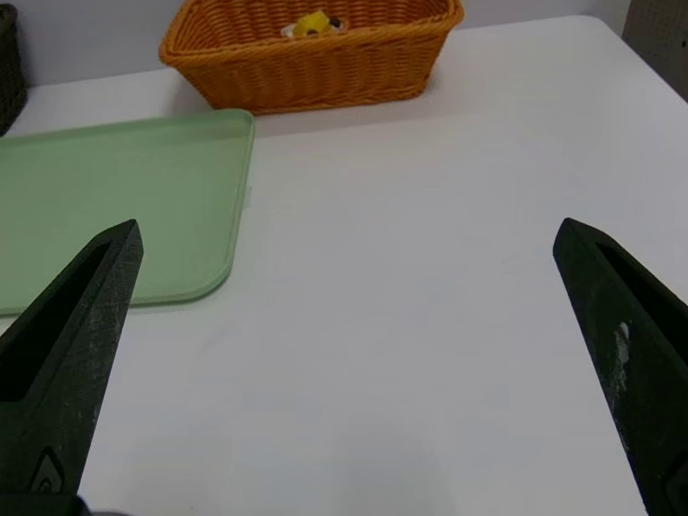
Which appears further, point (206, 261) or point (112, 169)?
point (112, 169)

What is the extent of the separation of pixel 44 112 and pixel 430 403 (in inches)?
22.99

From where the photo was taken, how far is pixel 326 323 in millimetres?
356

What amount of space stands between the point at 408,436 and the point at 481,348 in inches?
2.90

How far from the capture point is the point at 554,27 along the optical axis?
25.23 inches

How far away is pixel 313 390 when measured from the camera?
319 millimetres

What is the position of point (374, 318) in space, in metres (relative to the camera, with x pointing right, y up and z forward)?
(0.019, -0.039, 0.356)

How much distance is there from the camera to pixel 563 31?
0.63 metres

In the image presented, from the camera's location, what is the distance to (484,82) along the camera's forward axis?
56.8 centimetres

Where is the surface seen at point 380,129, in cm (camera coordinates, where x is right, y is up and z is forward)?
(3.4, 12.2, 52.1)

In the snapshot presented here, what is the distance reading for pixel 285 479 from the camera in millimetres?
282

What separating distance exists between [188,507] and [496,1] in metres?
0.63

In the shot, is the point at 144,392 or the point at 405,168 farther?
the point at 405,168

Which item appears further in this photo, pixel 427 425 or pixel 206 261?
pixel 206 261

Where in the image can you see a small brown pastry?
(312, 23)

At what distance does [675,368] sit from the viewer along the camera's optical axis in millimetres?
81

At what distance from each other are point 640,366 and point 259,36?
2.112 ft

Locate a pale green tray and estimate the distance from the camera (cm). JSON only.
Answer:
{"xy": [12, 207], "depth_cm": 48.4}

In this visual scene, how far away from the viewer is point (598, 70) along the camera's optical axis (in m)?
0.56
